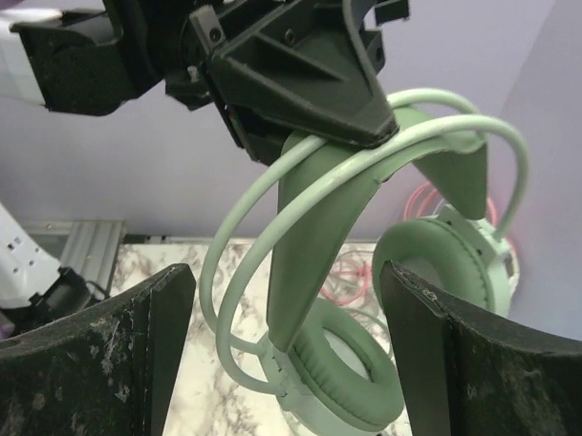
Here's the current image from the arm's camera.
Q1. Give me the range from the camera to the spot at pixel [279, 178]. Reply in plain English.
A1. Looking through the camera, the spot at pixel [279, 178] is about 0.154 meters away.

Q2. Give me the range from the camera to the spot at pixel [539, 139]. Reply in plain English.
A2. Looking through the camera, the spot at pixel [539, 139] is about 0.663 meters away.

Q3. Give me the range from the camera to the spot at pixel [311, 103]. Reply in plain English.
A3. Looking through the camera, the spot at pixel [311, 103] is about 0.137 meters away.

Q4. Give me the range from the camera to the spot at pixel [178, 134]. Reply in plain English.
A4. Looking through the camera, the spot at pixel [178, 134] is about 0.672 meters away.

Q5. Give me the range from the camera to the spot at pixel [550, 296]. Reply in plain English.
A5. Looking through the camera, the spot at pixel [550, 296] is about 0.635 meters away.

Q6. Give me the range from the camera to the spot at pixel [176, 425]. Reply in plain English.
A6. Looking through the camera, the spot at pixel [176, 425] is about 0.496 meters away.

